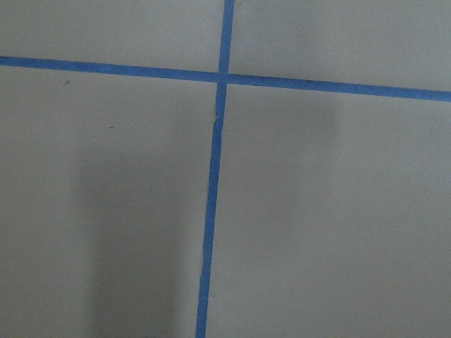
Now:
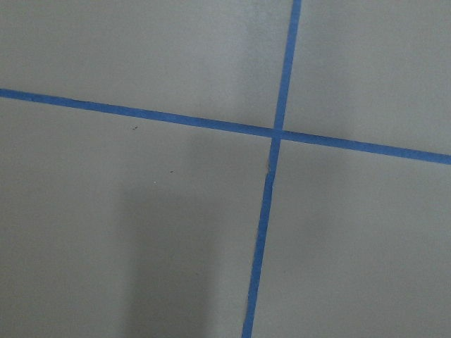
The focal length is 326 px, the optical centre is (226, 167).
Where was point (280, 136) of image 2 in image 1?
[226, 80]
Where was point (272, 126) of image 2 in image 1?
[216, 70]
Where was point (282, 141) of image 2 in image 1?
[228, 85]
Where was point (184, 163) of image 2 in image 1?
[124, 117]
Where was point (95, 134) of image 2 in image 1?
[24, 92]
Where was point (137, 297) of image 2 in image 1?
[87, 262]
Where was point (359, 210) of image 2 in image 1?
[313, 153]
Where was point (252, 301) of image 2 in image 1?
[208, 255]
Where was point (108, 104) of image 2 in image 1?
[34, 58]
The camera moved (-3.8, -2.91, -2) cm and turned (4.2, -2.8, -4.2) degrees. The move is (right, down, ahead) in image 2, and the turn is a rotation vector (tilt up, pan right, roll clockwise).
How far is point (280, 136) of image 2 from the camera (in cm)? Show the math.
Match in image 1: (226, 80)
Lens distortion: small
Without the rotation = (226, 80) rotated by (-4.2, 2.8, 4.2) degrees = (247, 106)
Parallax in x = 247 − 280 = -33 px
Pixels from centre = 247 − 226 = 21 px
Depth = (focal length × move right − pixels from centre × move ahead) ÷ parallax = (326 × (-3.8) − 21 × (-2)) ÷ (-33) = (-1238.8 − (-42)) ÷ (-33) = -1196.8 ÷ (-33) = 36.3 cm
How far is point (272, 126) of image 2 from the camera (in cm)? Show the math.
Match in image 1: (216, 70)
Lens distortion: small
Without the rotation = (216, 70) rotated by (-4.2, 2.8, 4.2) degrees = (238, 96)
Parallax in x = 238 − 272 = -34 px
Pixels from centre = 238 − 226 = 12 px
Depth = (focal length × move right − pixels from centre × move ahead) ÷ parallax = (326 × (-3.8) − 12 × (-2)) ÷ (-34) = (-1238.8 − (-24)) ÷ (-34) = -1214.8 ÷ (-34) = 35.7 cm
